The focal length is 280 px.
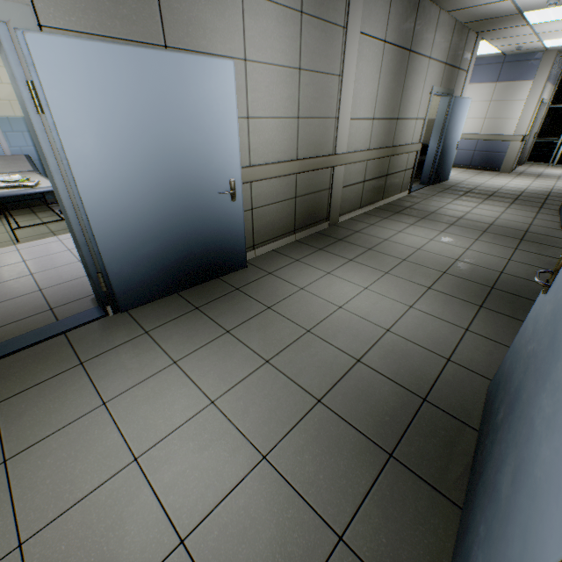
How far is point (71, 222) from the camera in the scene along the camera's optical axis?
2191 millimetres

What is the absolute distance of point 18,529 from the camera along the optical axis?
1283 mm

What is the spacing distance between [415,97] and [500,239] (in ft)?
10.6

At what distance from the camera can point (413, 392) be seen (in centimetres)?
194

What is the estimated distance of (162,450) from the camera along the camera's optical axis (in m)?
1.59

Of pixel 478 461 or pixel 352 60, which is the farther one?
pixel 352 60

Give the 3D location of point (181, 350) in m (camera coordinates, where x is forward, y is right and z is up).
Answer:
(2.27, -0.80, -0.56)

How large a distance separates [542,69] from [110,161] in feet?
39.4

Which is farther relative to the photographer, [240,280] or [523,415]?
[240,280]

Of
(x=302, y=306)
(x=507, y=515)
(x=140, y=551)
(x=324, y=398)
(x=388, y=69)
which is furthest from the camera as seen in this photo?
(x=388, y=69)

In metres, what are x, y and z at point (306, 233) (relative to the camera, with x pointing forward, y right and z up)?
(4.44, 0.41, 0.76)

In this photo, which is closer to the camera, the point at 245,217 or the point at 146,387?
the point at 146,387

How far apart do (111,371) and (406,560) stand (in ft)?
6.79

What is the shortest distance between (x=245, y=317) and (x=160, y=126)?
5.74 feet

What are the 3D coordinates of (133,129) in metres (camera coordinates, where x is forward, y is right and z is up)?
(2.15, -1.13, 1.16)

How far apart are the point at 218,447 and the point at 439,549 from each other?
3.75ft

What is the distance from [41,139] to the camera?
1.91 metres

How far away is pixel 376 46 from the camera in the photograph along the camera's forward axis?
4086 mm

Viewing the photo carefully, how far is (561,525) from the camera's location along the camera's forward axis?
0.57 m

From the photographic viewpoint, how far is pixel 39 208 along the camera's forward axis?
5684 mm

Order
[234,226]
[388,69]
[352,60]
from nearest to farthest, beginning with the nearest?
1. [234,226]
2. [352,60]
3. [388,69]

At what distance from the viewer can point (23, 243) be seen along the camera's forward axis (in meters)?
4.13

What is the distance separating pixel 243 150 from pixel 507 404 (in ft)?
10.0
